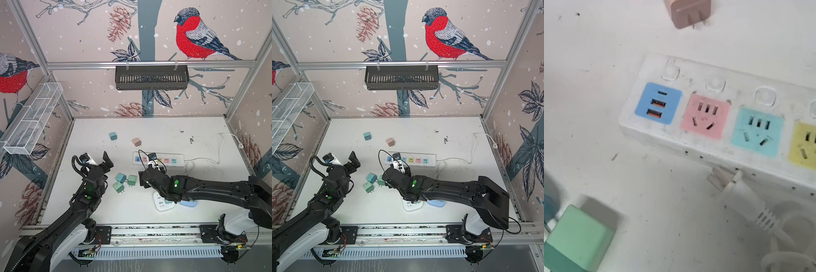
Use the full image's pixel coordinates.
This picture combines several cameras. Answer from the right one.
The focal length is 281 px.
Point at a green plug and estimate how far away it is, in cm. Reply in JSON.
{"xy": [575, 247], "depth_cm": 21.1}
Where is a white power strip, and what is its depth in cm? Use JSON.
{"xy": [805, 140], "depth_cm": 21.3}
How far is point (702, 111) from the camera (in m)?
0.237
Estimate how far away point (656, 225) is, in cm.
23.3
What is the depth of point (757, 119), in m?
0.226
